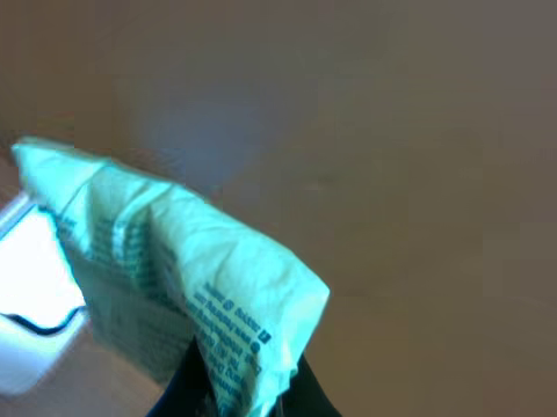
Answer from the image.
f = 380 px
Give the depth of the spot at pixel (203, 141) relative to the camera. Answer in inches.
About 11.6 inches.
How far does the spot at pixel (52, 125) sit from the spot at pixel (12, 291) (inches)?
About 6.6 inches.
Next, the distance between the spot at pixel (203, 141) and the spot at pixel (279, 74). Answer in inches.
About 3.3 inches.
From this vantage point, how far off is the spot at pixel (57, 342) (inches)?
About 9.9 inches.
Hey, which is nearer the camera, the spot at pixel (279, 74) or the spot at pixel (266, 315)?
The spot at pixel (266, 315).
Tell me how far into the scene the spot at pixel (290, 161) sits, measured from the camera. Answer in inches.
About 10.9 inches.
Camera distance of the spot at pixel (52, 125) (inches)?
About 13.4 inches.
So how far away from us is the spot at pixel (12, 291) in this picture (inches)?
About 9.7 inches.
